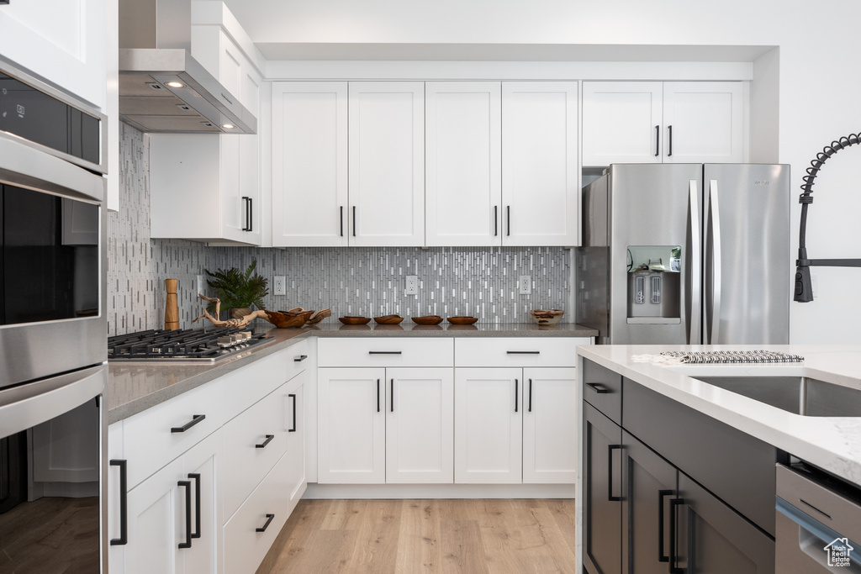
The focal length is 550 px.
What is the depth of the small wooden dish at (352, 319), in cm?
317.6
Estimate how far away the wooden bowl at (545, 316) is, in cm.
304.9
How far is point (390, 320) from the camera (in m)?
3.162
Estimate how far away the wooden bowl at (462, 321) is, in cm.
316.8
